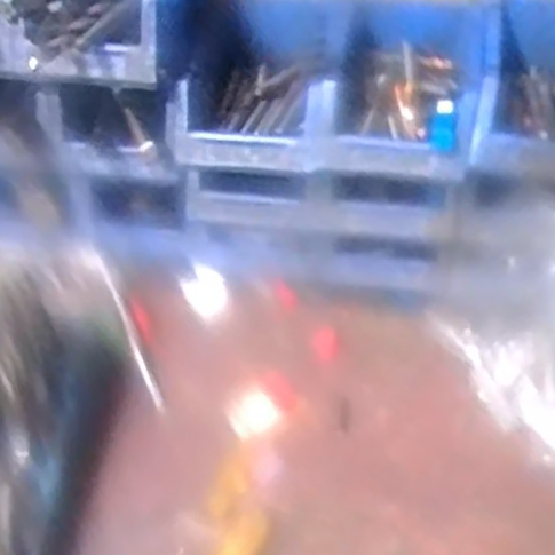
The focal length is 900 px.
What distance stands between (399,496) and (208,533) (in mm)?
142

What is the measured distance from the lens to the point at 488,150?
2.004 ft

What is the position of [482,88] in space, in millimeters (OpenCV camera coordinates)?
(137, -126, 614)

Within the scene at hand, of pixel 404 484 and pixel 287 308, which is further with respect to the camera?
pixel 287 308

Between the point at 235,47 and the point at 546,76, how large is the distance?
0.797 feet

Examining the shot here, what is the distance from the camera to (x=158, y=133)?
667 mm

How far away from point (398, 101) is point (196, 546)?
1.157 feet

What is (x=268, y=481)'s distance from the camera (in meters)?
0.66

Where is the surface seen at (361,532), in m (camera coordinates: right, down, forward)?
(0.060, 0.183, 0.631)

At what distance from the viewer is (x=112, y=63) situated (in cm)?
61.8

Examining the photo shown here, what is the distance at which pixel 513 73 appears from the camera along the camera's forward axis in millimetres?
691

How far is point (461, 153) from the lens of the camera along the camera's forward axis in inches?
24.40

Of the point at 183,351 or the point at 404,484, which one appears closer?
the point at 404,484

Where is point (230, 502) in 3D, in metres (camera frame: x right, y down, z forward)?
(-0.034, 0.165, 0.648)

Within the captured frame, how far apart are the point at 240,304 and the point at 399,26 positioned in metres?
0.25

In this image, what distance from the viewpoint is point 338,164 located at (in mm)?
639

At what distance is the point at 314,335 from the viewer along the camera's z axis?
0.72 metres

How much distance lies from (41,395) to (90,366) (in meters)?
0.05

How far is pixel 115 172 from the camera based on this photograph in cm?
69.3

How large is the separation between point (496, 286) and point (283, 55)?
0.811 ft
